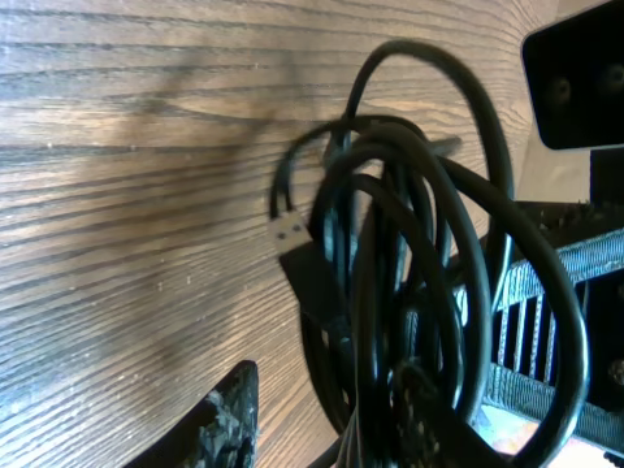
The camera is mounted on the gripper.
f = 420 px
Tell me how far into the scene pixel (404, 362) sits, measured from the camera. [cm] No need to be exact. 9 centimetres from the camera.
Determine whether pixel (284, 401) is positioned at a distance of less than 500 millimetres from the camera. yes
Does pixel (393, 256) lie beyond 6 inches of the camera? no
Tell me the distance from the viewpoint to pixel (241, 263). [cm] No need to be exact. Estimated at 19 centimetres.
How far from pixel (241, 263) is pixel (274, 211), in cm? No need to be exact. Just about 3 centimetres.
